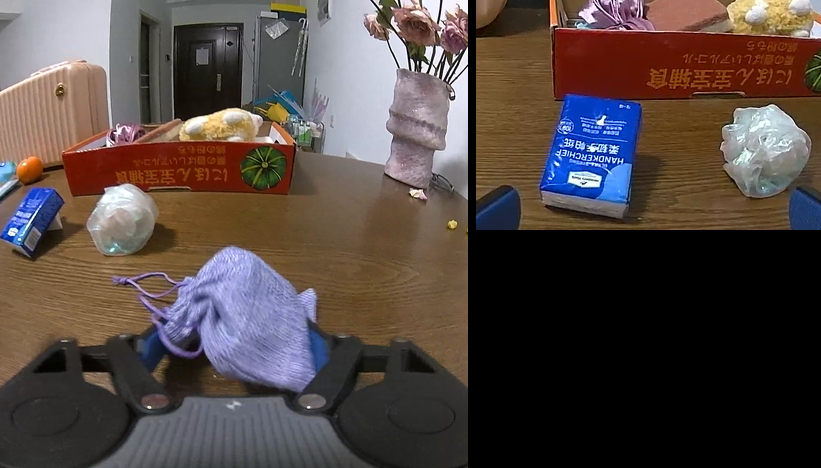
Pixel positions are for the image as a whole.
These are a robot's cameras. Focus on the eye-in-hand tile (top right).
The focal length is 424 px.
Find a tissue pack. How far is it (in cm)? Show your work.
Pixel: (594, 155)
Endpoints: (549, 149), (634, 161)
Size in pixels = sqrt((634 - 549)^2 + (161 - 149)^2) = 86 px
Real size ≈ 5.4 cm
Distance from the camera = focal length * real size / size in pixels = 424 * 5.4 / 86 = 26.6 cm
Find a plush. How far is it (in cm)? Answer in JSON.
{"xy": [772, 11], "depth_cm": 41.9}
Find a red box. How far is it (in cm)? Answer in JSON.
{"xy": [698, 70], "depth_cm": 40.2}
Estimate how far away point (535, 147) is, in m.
0.317
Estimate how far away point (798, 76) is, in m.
0.435
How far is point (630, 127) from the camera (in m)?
0.273
